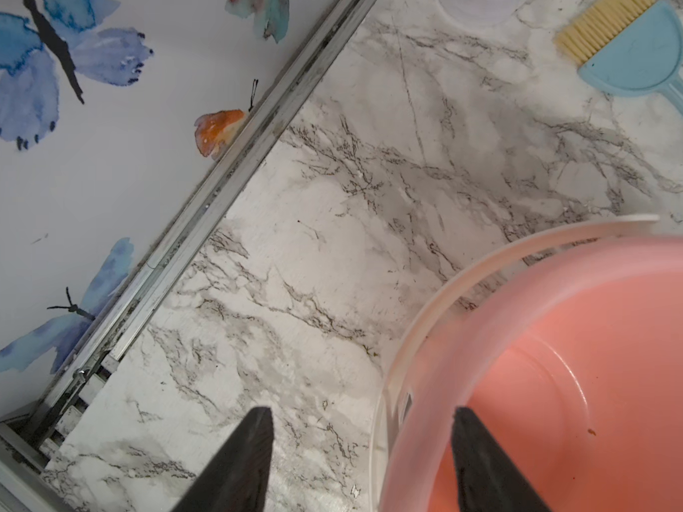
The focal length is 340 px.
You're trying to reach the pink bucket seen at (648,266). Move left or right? right
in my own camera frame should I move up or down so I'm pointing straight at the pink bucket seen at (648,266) up
